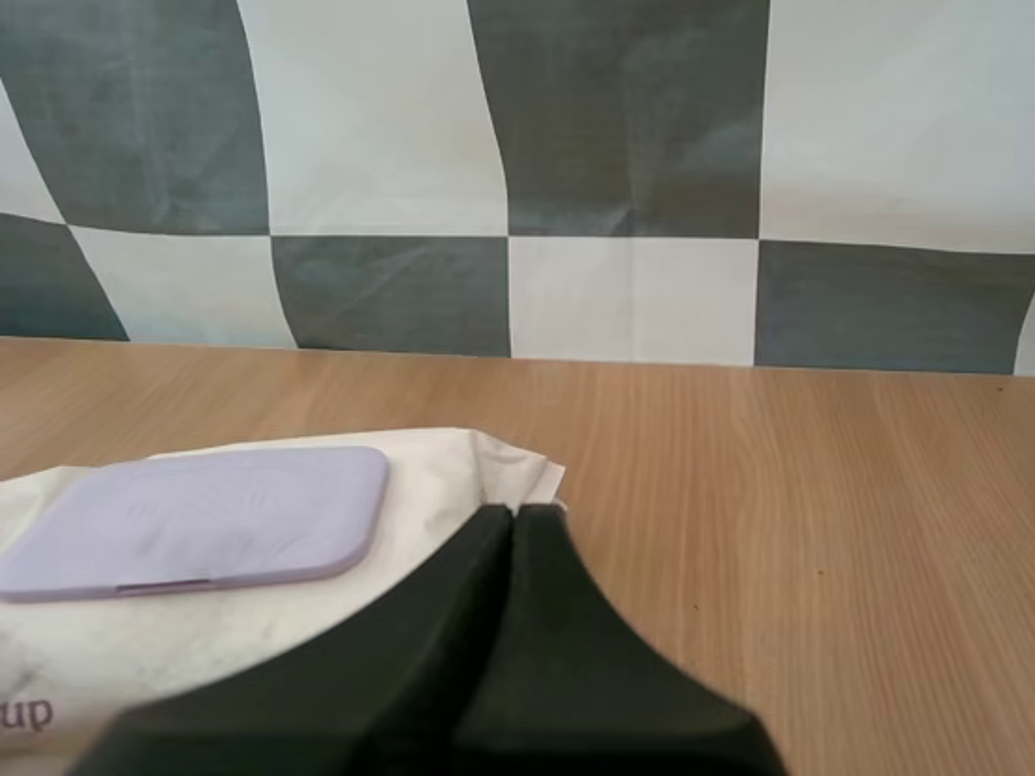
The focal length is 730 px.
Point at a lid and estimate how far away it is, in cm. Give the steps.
Position in the image: (196, 521)
Endpoints: (20, 537), (380, 507)
Span in pixels = √((380 - 20)² + (537 - 507)²) = 361 px
Actual span ≈ 11.2 cm
Depth = focal length × actual span / span in pixels = 730 × 11.2 / 361 = 22.6 cm
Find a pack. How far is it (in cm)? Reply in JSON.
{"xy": [282, 573], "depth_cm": 21.2}
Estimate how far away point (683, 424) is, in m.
0.41
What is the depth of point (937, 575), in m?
0.30
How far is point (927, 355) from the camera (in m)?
0.44
